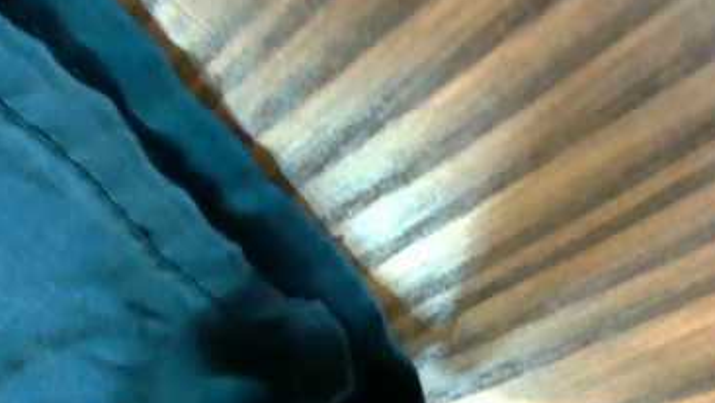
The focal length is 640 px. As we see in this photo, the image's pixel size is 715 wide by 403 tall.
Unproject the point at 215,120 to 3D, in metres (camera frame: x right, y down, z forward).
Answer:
(-0.017, -0.010, 0.076)

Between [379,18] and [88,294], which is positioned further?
[88,294]

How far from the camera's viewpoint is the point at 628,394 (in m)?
0.103

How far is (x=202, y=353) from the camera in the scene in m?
0.098

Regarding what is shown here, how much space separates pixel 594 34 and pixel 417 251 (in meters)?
0.035

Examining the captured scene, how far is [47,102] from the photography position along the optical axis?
0.240 feet

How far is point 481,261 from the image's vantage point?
0.289ft

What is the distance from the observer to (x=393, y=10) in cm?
6.8

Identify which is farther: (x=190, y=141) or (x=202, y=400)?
(x=202, y=400)

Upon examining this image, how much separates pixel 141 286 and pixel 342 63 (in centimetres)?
4.5

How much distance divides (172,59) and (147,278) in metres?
0.034

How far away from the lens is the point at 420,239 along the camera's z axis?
0.086m

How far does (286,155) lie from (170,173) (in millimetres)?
15

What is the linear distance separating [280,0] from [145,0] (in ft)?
0.050

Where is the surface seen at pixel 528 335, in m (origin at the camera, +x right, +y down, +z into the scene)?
(0.025, 0.020, 0.096)

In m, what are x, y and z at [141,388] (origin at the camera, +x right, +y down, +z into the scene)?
(-0.036, 0.031, 0.103)

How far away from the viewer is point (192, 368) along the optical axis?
0.100 meters

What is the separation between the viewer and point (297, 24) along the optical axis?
0.069 m

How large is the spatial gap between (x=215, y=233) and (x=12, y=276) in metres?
0.034

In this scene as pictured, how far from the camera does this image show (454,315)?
0.312 ft

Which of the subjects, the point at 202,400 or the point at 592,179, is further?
the point at 202,400
